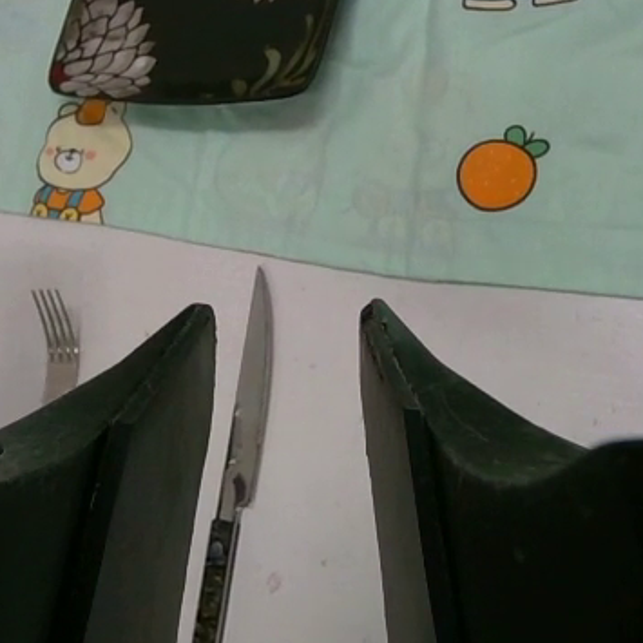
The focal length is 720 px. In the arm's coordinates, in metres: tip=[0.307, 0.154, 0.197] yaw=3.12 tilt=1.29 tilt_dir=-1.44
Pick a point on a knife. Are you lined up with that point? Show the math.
Knife: pixel (249, 417)
Where the gripper would land if it went straight down: (501, 406)
Error right in the picture ≈ -0.119 m
Error up in the picture ≈ 0.002 m
Picture right, in the arm's axes = (cos(yaw), sin(yaw)) = (cos(3.12), sin(3.12)) = (-1.000, 0.022)
Picture up, in the arm's axes = (-sin(yaw), cos(yaw)) = (-0.022, -1.000)
Move = error right × picture right + error up × picture up = -0.119 × (-1.000, 0.022) + 0.002 × (-0.022, -1.000) = (0.119, -0.005) m
Target = tip + move = (0.307, 0.154) + (0.119, -0.005) = (0.426, 0.149) m
Distance to move = √(0.119² + (-0.005)²) = 0.119 m
Lined up (within 0.02 m)? 0.119 ≥ 0.02, so no
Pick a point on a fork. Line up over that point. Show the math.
Fork: pixel (60, 334)
Where the gripper would land if it went straight down: (501, 406)
Error right in the picture ≈ -0.249 m
Error up in the picture ≈ 0.057 m
Picture right, in the arm's axes = (cos(yaw), sin(yaw)) = (cos(3.12), sin(3.12)) = (-1.000, 0.022)
Picture up, in the arm's axes = (-sin(yaw), cos(yaw)) = (-0.022, -1.000)
Move = error right × picture right + error up × picture up = -0.249 × (-1.000, 0.022) + 0.057 × (-0.022, -1.000) = (0.248, -0.062) m
Target = tip + move = (0.307, 0.154) + (0.248, -0.062) = (0.555, 0.092) m
Distance to move = √(0.248² + (-0.062)²) = 0.256 m
Already lined up (within 0.02 m)? 0.256 ≥ 0.02, so no
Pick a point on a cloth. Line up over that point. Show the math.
Cloth: pixel (551, 98)
Where the gripper would land if it went straight down: (501, 406)
Error right in the picture ≈ 0.038 m
Error up in the picture ≈ 0.128 m
Picture right, in the arm's axes = (cos(yaw), sin(yaw)) = (cos(3.12), sin(3.12)) = (-1.000, 0.022)
Picture up, in the arm's axes = (-sin(yaw), cos(yaw)) = (-0.022, -1.000)
Move = error right × picture right + error up × picture up = 0.038 × (-1.000, 0.022) + 0.128 × (-0.022, -1.000) = (-0.041, -0.127) m
Target = tip + move = (0.307, 0.154) + (-0.041, -0.127) = (0.266, 0.027) m
Distance to move = √((-0.041)² + (-0.127)²) = 0.133 m
Already lined up (within 0.02 m)? 0.133 ≥ 0.02, so no
